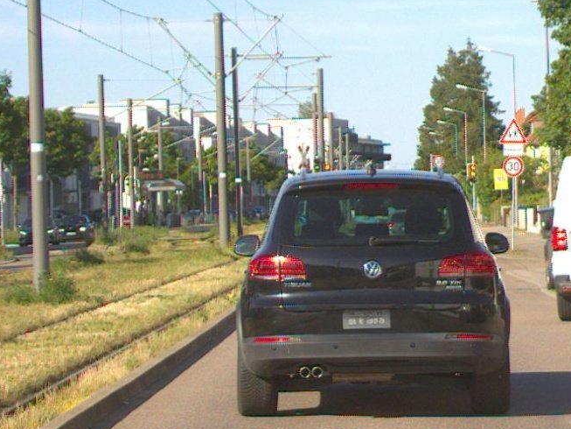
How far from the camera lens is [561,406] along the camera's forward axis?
20762 millimetres

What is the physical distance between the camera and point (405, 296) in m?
19.0

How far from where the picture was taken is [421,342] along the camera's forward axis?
62.4ft

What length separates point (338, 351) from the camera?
62.4 feet

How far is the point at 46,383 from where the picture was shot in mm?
24380

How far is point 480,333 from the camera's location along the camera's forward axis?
1905 centimetres

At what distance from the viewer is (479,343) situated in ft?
61.5

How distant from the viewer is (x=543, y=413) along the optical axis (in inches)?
793

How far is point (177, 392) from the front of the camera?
2313 centimetres
